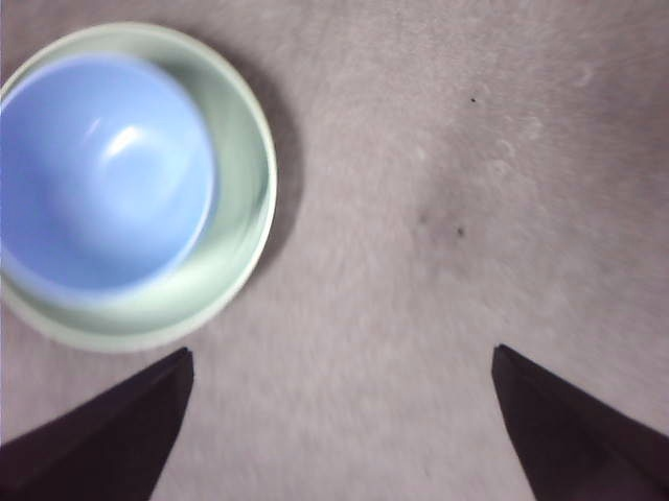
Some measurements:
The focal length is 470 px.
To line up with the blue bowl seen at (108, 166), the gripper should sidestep left.
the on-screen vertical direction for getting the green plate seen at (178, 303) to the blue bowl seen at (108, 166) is up
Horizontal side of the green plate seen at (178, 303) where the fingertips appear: right
